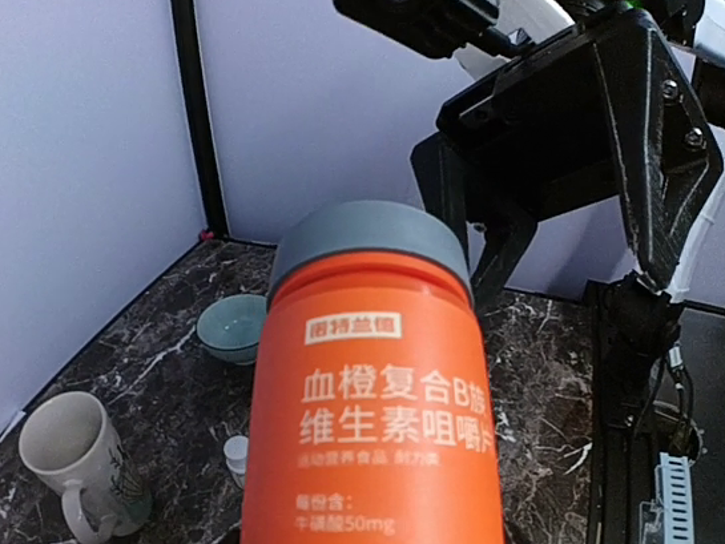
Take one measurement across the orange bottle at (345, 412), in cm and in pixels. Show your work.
Real span ≈ 4.6 cm
Endpoints: (252, 412), (491, 412)
Span in the image = 491 − 252 = 239 px
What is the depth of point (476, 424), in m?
0.08
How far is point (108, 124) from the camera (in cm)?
60.0
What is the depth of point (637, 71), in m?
0.10
